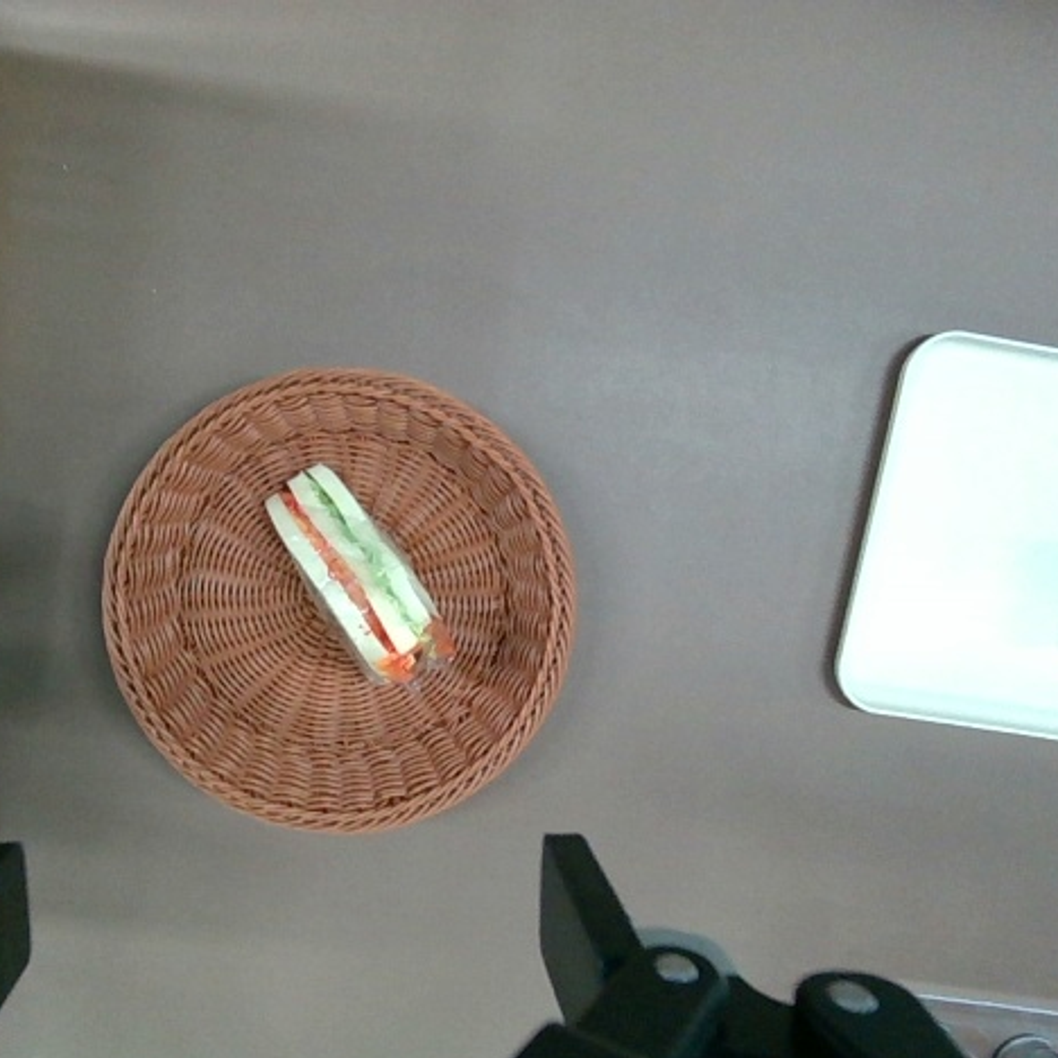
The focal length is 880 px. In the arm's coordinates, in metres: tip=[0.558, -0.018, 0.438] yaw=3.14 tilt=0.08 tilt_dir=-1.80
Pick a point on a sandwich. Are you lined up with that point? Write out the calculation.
Sandwich: pixel (353, 570)
Where the gripper would land: (371, 595)
Gap right in the picture ≈ -0.010 m
Gap up in the picture ≈ 0.012 m
Picture right, in the arm's axes = (cos(yaw), sin(yaw)) = (cos(3.14), sin(3.14)) = (-1.000, 0.002)
Picture up, in the arm's axes = (-sin(yaw), cos(yaw)) = (-0.002, -1.000)
Move = gap right * picture right + gap up * picture up = -0.010 * (-1.000, 0.002) + 0.012 * (-0.002, -1.000) = (0.010, -0.012) m
New position = tip + move = (0.558, -0.018) + (0.010, -0.012) = (0.568, -0.030) m
Length of the move = sqrt(0.010^2 + (-0.012)^2) = 0.016 m
Lined up (within 0.02 m)? 0.016 < 0.02, so yes
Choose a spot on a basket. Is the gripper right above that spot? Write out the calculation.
Basket: pixel (186, 726)
Where the gripper would land: (371, 595)
Gap right in the picture ≈ -0.123 m
Gap up in the picture ≈ -0.094 m
Picture right, in the arm's axes = (cos(yaw), sin(yaw)) = (cos(3.14), sin(3.14)) = (-1.000, 0.002)
Picture up, in the arm's axes = (-sin(yaw), cos(yaw)) = (-0.002, -1.000)
Move = gap right * picture right + gap up * picture up = -0.123 * (-1.000, 0.002) + (-0.094) * (-0.002, -1.000) = (0.123, 0.094) m
New position = tip + move = (0.558, -0.018) + (0.123, 0.094) = (0.681, 0.076) m
Length of the move = sqrt(0.123^2 + 0.094^2) = 0.155 m
Lined up (within 0.02 m)? 0.155 >= 0.02, so no
